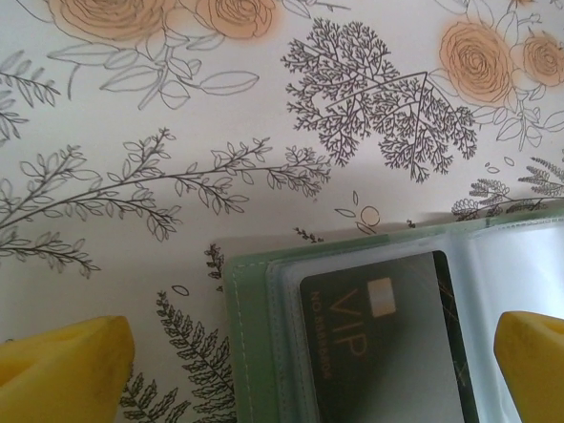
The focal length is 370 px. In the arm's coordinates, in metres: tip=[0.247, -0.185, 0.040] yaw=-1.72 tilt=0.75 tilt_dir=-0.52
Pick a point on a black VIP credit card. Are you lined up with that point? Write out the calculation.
Black VIP credit card: pixel (386, 348)
Going straight down, the gripper lands at: (300, 325)
Offset right in the image ≈ 0.027 m
Offset up in the image ≈ -0.008 m
Image right, in the arm's axes = (cos(yaw), sin(yaw)) = (cos(-1.72), sin(-1.72)) = (-0.149, -0.989)
Image up, in the arm's axes = (-sin(yaw), cos(yaw)) = (0.989, -0.149)
Move = offset right * image right + offset up * image up = 0.027 * (-0.149, -0.989) + (-0.008) * (0.989, -0.149) = (-0.012, -0.026) m
Goal = tip + move = (0.247, -0.185) + (-0.012, -0.026) = (0.235, -0.211) m
Length of the move = sqrt((-0.012)^2 + (-0.026)^2) = 0.029 m
Lined up (within 0.02 m)? 0.029 >= 0.02, so no
